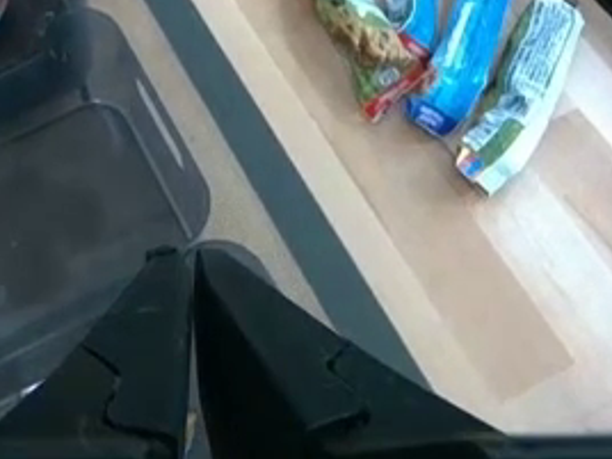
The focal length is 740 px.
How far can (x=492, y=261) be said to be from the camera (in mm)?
417

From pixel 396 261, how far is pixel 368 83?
0.10 m

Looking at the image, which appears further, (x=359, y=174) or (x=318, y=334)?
(x=359, y=174)

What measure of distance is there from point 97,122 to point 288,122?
0.11 metres

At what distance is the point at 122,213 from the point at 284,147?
0.10m

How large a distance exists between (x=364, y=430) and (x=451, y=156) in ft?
1.25

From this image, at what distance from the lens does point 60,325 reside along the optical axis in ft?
1.24

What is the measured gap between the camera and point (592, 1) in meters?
0.48

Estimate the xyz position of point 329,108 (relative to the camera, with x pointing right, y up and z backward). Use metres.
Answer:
(0.012, 0.070, -0.437)

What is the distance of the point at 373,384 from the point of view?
0.236ft

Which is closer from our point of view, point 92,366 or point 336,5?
point 92,366

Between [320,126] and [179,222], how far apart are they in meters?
0.10

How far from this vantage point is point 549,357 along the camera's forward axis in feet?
1.32

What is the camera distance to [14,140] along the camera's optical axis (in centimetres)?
40.7

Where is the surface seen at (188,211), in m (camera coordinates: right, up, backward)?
(-0.065, 0.010, -0.406)

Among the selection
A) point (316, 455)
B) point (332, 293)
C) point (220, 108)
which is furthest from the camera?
point (220, 108)

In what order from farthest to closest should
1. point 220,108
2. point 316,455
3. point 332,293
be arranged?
point 220,108
point 332,293
point 316,455

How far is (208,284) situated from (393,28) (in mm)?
359

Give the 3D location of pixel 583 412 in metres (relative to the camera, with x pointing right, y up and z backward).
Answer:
(0.126, -0.084, -0.397)

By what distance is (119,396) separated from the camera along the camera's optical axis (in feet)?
0.21

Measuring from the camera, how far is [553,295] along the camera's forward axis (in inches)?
16.30

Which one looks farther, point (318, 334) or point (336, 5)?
point (336, 5)

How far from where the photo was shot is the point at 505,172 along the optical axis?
1.366 feet
